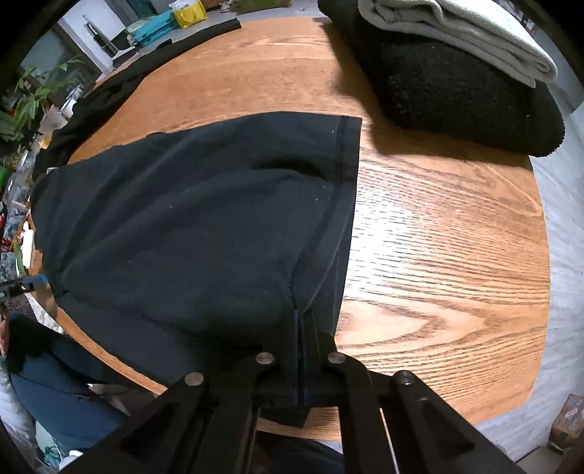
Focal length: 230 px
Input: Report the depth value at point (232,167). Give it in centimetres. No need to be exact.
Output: It's 19 cm away.
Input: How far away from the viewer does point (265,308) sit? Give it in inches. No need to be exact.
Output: Maybe 6 in.
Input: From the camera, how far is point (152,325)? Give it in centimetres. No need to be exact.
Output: 17 cm.
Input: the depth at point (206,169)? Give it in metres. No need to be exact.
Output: Close to 0.19 m.
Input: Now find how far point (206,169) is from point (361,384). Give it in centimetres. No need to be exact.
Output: Straight line: 21 cm.
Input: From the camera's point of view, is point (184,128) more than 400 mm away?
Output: No.
